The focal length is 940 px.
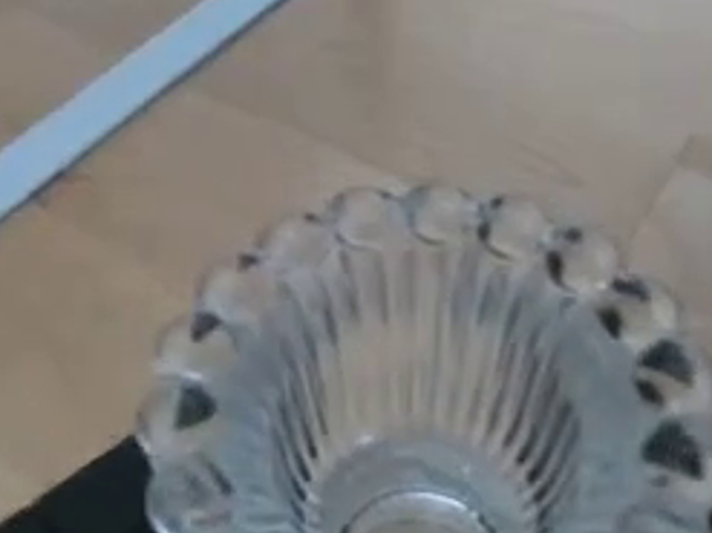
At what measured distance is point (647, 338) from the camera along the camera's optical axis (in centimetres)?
8.7

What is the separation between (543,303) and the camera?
3.63 inches

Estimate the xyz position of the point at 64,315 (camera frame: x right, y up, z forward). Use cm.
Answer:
(-5.8, -1.0, 18.2)

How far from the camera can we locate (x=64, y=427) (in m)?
0.166

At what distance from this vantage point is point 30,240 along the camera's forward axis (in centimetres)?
19.4

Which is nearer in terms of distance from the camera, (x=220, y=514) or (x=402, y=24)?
(x=220, y=514)

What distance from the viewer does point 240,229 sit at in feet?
0.639

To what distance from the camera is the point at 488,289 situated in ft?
0.311

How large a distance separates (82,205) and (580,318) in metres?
0.139

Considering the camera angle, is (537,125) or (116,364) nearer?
(116,364)

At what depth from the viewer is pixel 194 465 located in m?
0.076

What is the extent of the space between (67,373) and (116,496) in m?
0.104

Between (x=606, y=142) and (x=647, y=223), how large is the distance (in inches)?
0.94

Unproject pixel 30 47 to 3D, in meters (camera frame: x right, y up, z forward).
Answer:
(-0.085, 0.057, 0.237)

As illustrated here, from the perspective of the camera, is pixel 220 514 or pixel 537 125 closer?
pixel 220 514

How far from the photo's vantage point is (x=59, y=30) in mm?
240

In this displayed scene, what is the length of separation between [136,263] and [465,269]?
11.0 cm
